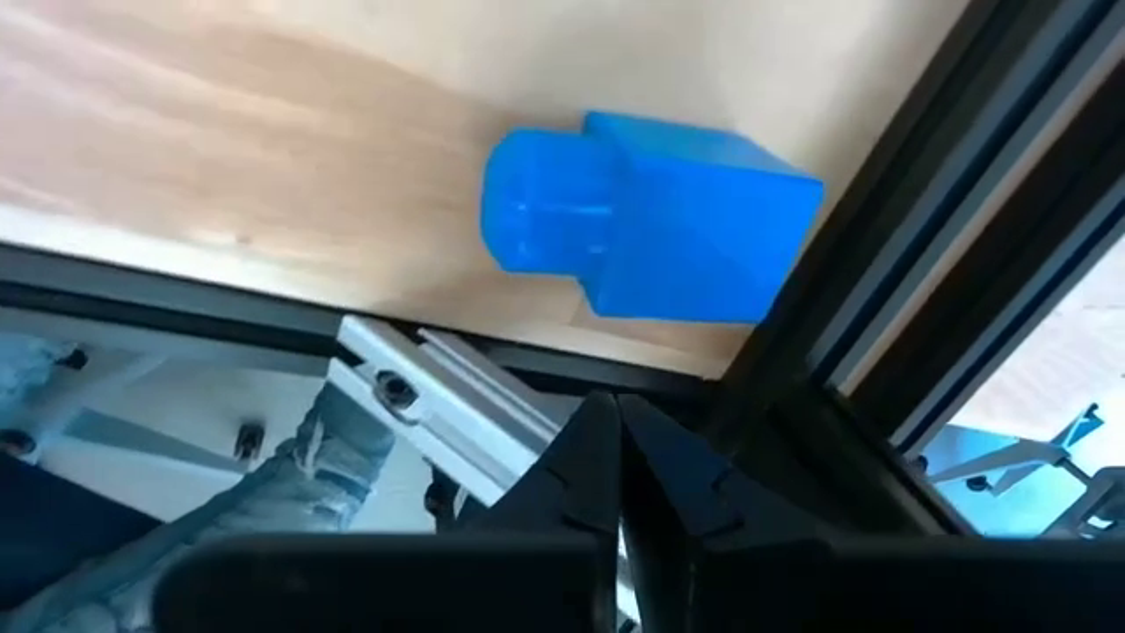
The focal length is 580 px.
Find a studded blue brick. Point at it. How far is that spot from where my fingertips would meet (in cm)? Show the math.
Where the fingertips would meet: at (619, 416), depth ≈ 10.9 cm
Studded blue brick: at (649, 218), depth ≈ 10.6 cm
Ahead = object depth - fingertip depth = 10.6 - 10.9 = -0.3 cm
Right of the fingertips ≈ 0.5 cm
Down from the fingertips ≈ -3.7 cm
Straight-line distance = sqrt(ahead^2 + right^2 + down^2) = sqrt((-0.3)^2 + 0.5^2 + (-3.7)^2) = 3.7 cm
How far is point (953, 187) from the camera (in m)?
0.13
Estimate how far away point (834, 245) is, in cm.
14.7
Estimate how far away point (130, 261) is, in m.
0.11
